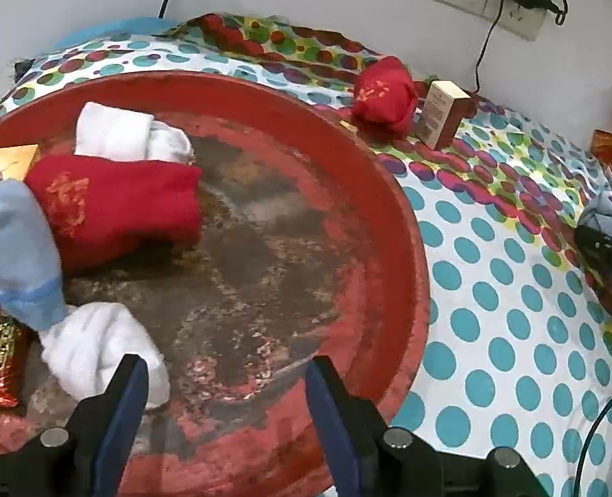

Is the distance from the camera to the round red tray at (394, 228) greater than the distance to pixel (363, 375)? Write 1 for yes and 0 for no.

1

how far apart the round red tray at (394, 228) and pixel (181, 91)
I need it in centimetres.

20.4 cm

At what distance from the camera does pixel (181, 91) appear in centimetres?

29.1 cm

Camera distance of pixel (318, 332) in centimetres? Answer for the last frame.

20.9 cm

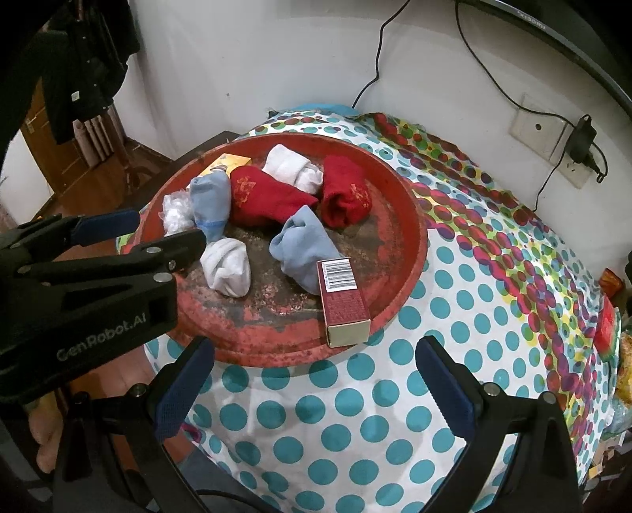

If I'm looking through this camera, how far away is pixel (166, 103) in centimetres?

80.9 cm

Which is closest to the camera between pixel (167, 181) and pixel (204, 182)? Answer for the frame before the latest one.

pixel (167, 181)

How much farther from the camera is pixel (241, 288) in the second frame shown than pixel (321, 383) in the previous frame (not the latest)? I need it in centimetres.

11.2 cm

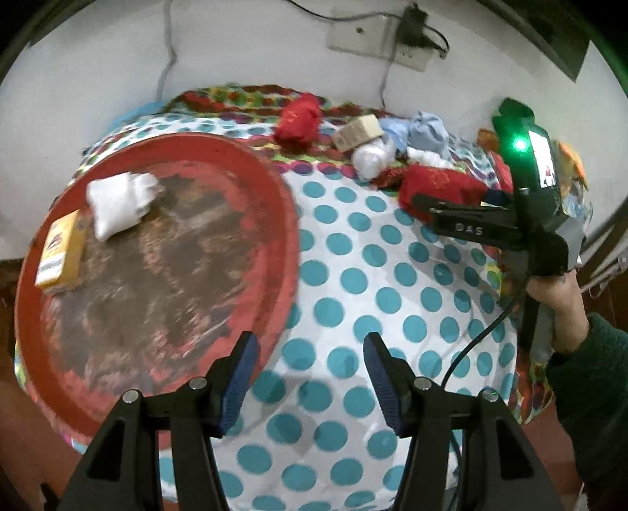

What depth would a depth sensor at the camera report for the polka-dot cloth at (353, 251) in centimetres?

21.6 cm

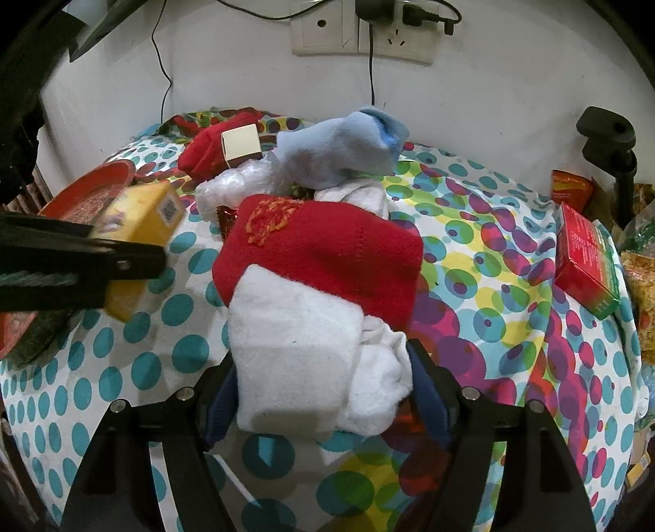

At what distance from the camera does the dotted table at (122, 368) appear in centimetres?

11.2 cm

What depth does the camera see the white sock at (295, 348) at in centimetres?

8.1 cm

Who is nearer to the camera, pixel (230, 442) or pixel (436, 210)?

pixel (230, 442)

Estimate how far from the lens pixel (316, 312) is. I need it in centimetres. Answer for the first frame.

21.7 cm

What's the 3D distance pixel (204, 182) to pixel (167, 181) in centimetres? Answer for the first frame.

7.3 cm

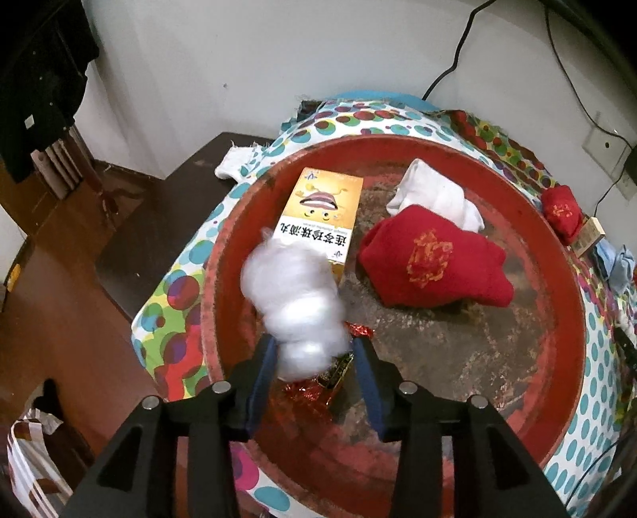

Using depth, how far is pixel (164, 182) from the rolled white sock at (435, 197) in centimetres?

55.7 cm

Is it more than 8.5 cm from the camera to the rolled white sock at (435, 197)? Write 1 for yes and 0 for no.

1

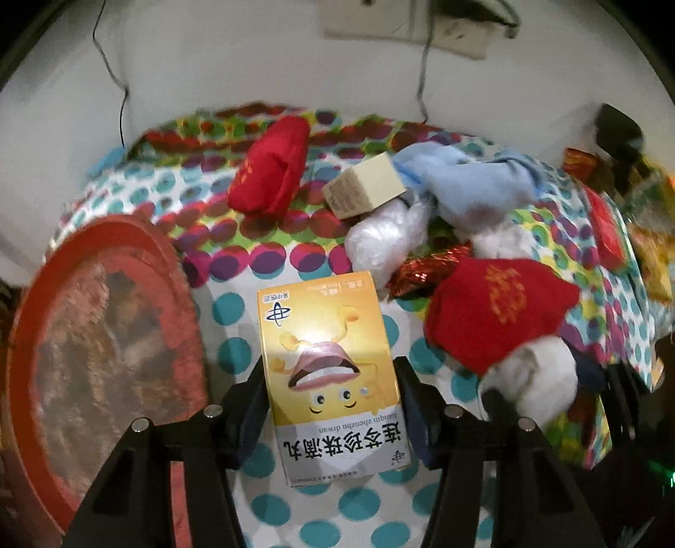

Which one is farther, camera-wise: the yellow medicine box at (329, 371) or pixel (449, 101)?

pixel (449, 101)

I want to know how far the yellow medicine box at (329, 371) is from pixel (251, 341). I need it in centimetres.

8.2 cm

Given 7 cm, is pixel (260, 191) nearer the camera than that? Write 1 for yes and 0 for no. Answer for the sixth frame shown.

0

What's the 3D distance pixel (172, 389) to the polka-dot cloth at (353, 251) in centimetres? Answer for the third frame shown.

19.0 cm

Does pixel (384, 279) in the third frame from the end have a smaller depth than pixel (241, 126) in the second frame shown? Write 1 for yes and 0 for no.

1

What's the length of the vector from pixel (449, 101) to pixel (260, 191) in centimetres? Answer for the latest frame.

24.2 cm

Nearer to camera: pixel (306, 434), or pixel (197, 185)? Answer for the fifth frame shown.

pixel (306, 434)

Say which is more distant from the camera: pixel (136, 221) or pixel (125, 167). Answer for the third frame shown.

pixel (125, 167)

